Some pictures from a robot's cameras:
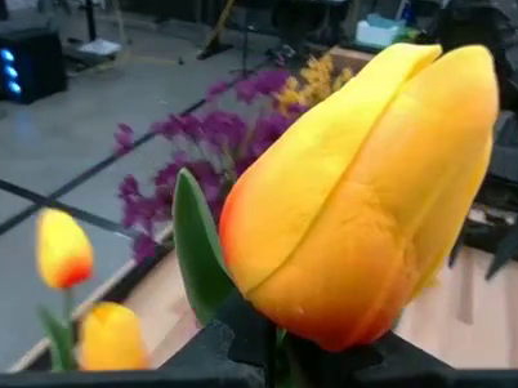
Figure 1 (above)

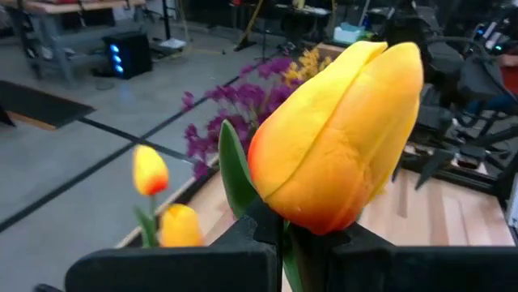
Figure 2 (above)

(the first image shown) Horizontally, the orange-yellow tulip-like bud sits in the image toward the left.
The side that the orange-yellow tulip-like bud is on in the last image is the left.
